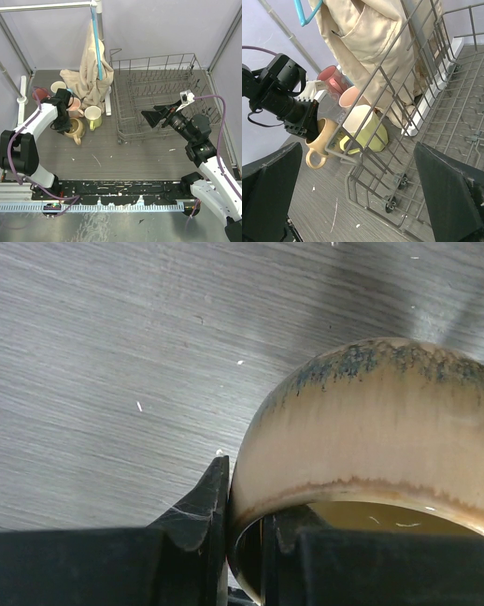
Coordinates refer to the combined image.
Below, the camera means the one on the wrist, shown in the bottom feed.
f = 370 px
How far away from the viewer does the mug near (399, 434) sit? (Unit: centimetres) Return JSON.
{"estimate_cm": 8.0}
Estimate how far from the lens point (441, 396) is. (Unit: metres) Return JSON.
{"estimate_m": 0.084}
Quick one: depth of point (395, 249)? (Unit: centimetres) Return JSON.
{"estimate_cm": 15.7}
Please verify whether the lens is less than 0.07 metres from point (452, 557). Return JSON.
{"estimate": true}
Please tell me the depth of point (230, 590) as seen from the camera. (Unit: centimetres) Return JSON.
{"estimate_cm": 33.4}
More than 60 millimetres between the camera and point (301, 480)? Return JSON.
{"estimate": true}
